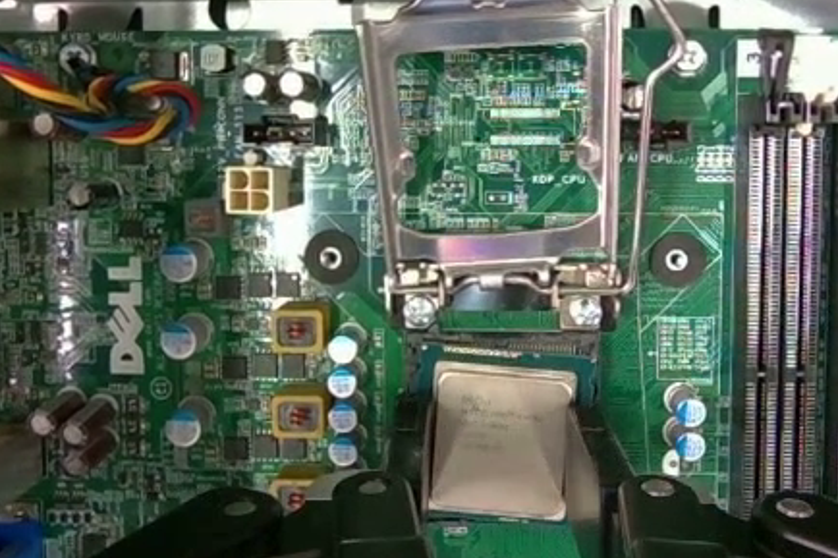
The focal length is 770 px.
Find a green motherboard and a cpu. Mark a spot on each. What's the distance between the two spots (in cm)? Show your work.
Green motherboard: pixel (707, 354), depth ≈ 16.6 cm
Cpu: pixel (504, 439), depth ≈ 16.0 cm
Offset across the image ≈ 4.7 cm
Depth offset = 16.6 - 16.0 = 0.6 cm
Straight-line distance = √(offset across the image² + depth offset²) = √(4.7² + 0.6²) = 4.7 cm
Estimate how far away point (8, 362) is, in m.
0.171
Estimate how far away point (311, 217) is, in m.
0.167
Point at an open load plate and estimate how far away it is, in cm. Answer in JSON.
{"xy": [381, 149], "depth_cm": 14.7}
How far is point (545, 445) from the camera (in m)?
0.159
